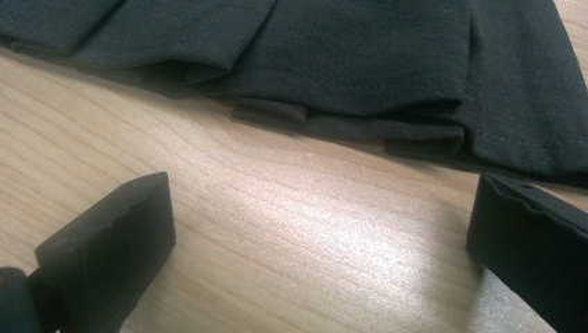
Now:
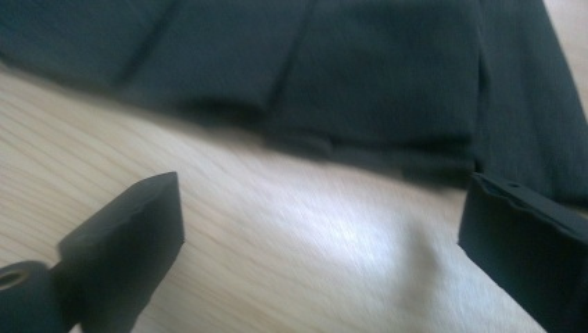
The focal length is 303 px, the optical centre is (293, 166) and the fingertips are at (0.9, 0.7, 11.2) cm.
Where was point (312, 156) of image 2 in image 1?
[284, 126]
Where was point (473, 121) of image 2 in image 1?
[463, 86]
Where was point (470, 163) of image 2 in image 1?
[459, 133]
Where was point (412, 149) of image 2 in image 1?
[395, 117]
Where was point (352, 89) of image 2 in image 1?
[331, 54]
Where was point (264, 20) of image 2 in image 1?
out of view
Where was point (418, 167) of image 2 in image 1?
[401, 137]
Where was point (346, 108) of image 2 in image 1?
[322, 75]
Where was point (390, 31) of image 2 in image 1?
out of view
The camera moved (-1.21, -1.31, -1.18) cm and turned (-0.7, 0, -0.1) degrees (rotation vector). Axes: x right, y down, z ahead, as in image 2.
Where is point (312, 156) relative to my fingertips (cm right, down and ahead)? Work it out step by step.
Same point in image 1: (284, 126)
Lens distortion: small
Without the rotation = (284, 126) rotated by (0.7, 0, 0.1) degrees = (284, 122)
Disparity in y = 122 - 156 = -34 px
Pixels from centre = 122 - 166 = -44 px
Depth = (focal length · move down - pixels from centre · move ahead) / disparity = (303 · (-1.31) - (-44) · (-1.18)) / (-34) = (-396.93 - 51.92) / (-34) = -448.85 / (-34) = 13.2 cm
Right of the camera = (x - centre x) · depth / focal length = (312 - 293) · 13.2 / 303 = 0.8 cm
Down from the camera = (y - centre y) · depth / focal length = (156 - 166) · 13.2 / 303 = -0.4 cm
From the fingertips = (right, down, depth) - fingertips = (0.8, -0.4, 13.2) - (0.9, 0.7, 11.2) = (-0.1, -1.1, 2.0) cm
Between the fingers? no
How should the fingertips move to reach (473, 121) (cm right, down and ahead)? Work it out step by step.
Same point in image 1: (463, 86)
Lens distortion: small
Without the rotation = (463, 86) rotated by (0.7, 0, 0.1) degrees = (464, 82)
Disparity in y = 82 - 121 = -39 px
Pixels from centre = 82 - 166 = -84 px
Depth = (focal length · move down - pixels from centre · move ahead) / disparity = (303 · (-1.31) - (-84) · (-1.18)) / (-39) = (-396.93 - 99.12) / (-39) = -496.05 / (-39) = 12.7 cm
Right of the camera = (x - centre x) · depth / focal length = (473 - 293) · 12.7 / 303 = 7.5 cm
Down from the camera = (y - centre y) · depth / focal length = (121 - 166) · 12.7 / 303 = -1.9 cm
From the fingertips = (right, down, depth) - fingertips = (7.5, -1.9, 12.7) - (0.9, 0.7, 11.2) = (6.6, -2.6, 1.5) cm
Between the fingers? no
